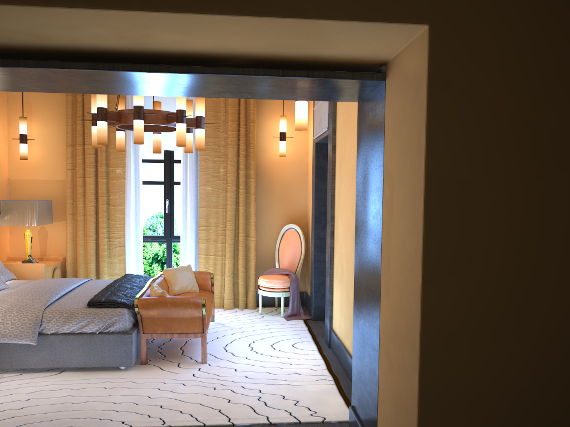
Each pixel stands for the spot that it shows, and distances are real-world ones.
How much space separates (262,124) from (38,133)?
290 cm

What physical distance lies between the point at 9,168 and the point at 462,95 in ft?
20.1

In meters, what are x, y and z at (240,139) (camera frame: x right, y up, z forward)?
(-0.58, 1.10, 6.43)

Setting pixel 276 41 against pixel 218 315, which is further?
pixel 218 315

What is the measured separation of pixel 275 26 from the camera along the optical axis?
196cm

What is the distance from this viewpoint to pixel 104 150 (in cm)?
627

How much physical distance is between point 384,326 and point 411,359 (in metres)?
0.38

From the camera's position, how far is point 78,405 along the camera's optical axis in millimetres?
3523

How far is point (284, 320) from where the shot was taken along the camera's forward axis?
598 cm

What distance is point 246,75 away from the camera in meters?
2.41

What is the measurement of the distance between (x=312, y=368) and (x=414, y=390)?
2.38m

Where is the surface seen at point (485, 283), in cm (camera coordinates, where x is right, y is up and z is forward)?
(81, -24, 200)

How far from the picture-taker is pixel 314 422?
3324 millimetres

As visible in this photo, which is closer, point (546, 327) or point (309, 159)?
point (546, 327)

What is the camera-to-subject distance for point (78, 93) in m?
2.87

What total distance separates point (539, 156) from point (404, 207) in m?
0.57

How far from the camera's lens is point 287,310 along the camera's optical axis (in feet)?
21.3

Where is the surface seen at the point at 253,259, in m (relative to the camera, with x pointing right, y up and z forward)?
(-0.42, -0.47, 6.53)

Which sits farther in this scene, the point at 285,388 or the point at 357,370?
the point at 285,388

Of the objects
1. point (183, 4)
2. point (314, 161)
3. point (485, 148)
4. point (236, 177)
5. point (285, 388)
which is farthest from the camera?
point (236, 177)

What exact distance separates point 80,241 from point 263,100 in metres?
2.99

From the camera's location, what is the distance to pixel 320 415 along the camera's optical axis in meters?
3.41

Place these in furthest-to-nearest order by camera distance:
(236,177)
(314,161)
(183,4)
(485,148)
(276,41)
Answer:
(236,177) > (314,161) > (276,41) > (485,148) > (183,4)
